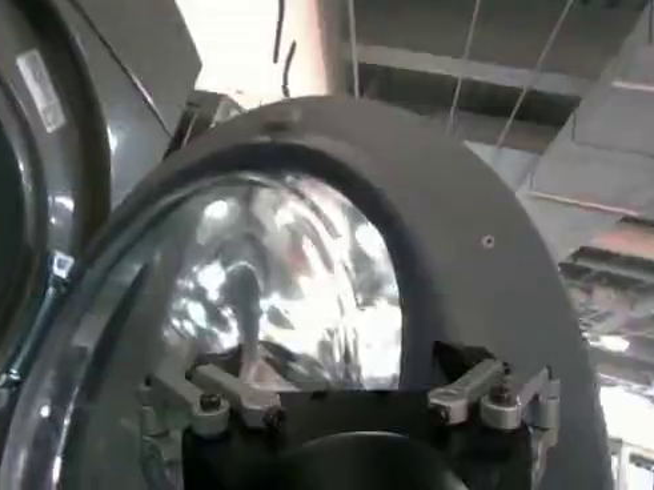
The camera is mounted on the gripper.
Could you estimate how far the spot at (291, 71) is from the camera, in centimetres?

343.8 centimetres.

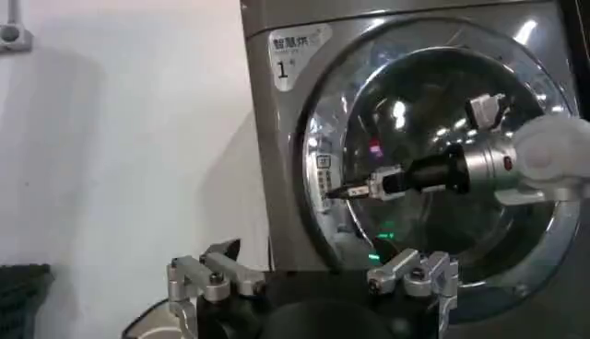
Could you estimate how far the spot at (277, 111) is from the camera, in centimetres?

58.3 centimetres.

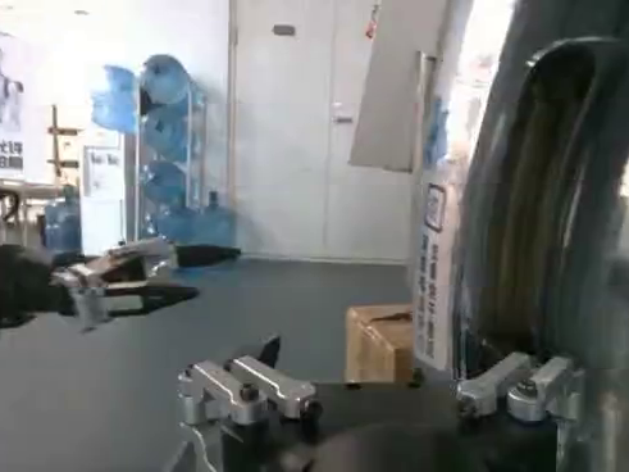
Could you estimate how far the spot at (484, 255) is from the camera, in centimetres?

18.1 centimetres.

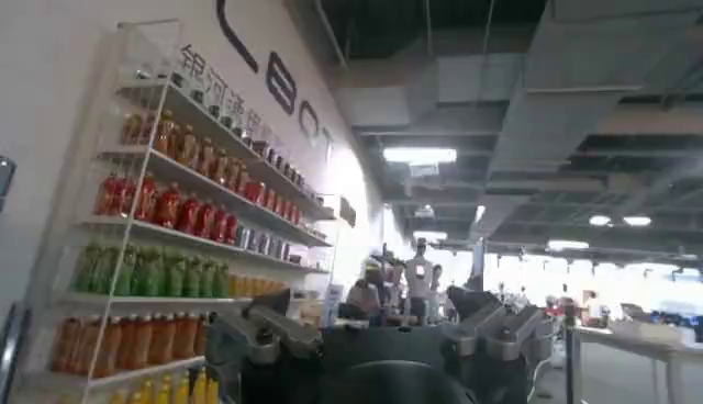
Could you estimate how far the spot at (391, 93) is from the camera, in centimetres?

487.0 centimetres.

